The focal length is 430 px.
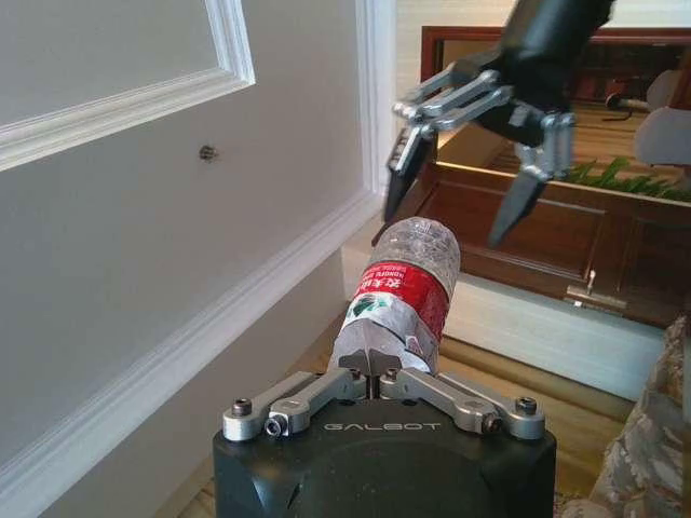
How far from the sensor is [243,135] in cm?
198.1

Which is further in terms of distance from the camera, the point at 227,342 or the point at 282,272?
the point at 282,272

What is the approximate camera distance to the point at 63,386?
5.256 ft

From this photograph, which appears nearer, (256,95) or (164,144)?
(164,144)

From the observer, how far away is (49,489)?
1464 millimetres

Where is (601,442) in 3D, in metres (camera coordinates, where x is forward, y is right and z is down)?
(2.309, 1.389, 0.979)

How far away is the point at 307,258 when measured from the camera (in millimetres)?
2498

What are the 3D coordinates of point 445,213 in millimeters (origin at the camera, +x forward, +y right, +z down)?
(2444, 559, -294)

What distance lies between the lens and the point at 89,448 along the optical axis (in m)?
1.581

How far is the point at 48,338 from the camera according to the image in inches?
58.91

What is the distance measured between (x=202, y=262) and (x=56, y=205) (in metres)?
0.700

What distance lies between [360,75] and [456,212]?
1.035 m

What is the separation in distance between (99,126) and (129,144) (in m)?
0.105

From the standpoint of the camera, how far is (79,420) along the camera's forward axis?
1.655 m

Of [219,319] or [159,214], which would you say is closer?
[159,214]

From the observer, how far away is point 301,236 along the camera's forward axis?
2633mm

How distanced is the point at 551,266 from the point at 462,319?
561mm
